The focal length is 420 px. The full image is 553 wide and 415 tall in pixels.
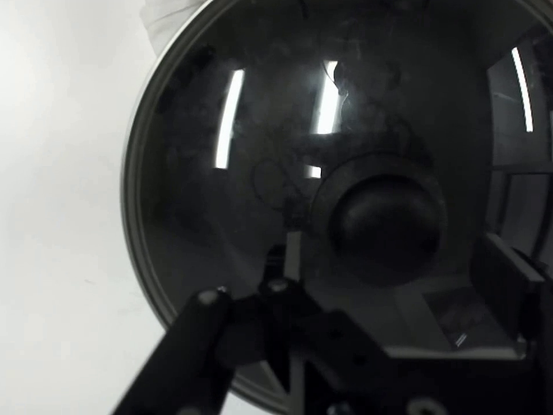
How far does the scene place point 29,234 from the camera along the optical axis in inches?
13.59

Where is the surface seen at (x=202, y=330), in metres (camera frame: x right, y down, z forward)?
(-0.018, 0.029, 0.103)

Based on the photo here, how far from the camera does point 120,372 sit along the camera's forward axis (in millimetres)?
364

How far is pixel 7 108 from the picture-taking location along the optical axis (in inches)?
12.89

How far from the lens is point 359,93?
0.866 feet

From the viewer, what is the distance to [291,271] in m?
0.130

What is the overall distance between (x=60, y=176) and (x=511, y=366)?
329mm

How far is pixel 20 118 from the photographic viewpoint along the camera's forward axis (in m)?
0.328

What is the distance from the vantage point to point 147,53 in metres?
0.310

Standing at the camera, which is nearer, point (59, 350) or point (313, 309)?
point (313, 309)

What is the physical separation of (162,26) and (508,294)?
0.276m

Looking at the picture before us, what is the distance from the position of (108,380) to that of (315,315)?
12.88 inches

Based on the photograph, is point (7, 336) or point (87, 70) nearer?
point (87, 70)

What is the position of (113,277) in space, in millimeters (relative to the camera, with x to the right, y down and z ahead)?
(-128, 56, 346)

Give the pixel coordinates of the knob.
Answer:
(385,222)

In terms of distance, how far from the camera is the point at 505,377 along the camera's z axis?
8.8 centimetres

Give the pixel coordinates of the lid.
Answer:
[189,172]

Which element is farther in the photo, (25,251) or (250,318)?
(25,251)

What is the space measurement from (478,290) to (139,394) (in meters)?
0.127
